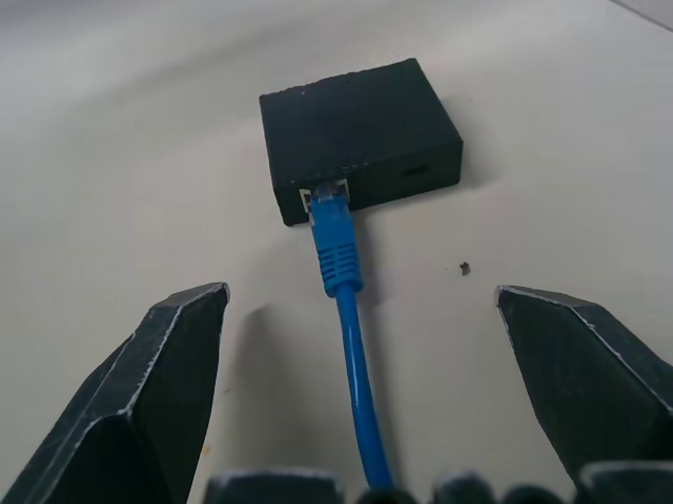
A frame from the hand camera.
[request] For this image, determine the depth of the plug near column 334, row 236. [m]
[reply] Approximately 0.11 m.
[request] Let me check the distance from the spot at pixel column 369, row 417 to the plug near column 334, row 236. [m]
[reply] Best guess: 0.05 m.
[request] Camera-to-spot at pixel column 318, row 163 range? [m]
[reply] About 0.12 m.
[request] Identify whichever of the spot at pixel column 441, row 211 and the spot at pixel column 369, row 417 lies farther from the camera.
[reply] My answer is the spot at pixel column 441, row 211.
